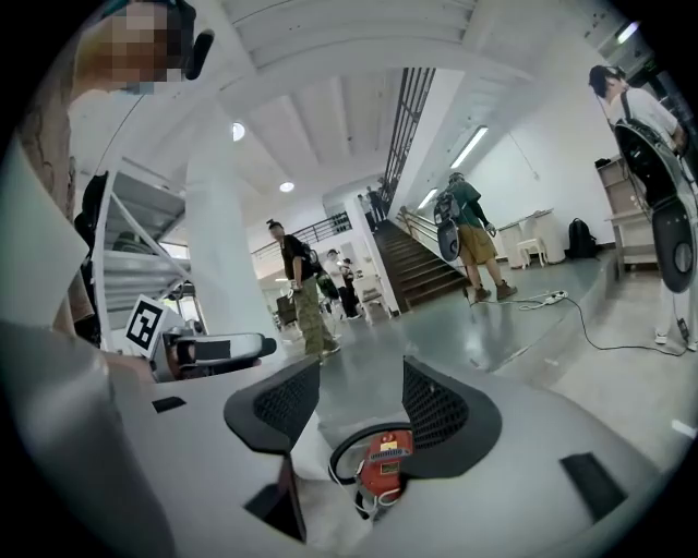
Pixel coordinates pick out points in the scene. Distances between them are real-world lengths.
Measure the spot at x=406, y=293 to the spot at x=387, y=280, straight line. 0.57 metres.
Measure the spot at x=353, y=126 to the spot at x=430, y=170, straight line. 4.24 metres.
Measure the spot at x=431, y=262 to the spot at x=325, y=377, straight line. 3.02 metres.
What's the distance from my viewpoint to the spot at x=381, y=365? 1.28 metres.
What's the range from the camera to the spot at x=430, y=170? 3.05 metres.
